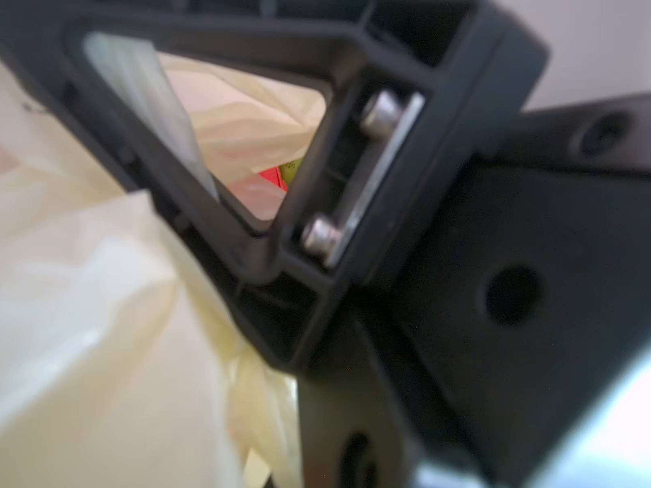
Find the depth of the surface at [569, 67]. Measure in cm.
39.4cm
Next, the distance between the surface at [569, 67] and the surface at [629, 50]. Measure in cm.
5.7cm
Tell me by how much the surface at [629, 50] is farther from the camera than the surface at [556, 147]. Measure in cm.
31.8cm
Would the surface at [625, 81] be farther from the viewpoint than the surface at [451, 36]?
yep
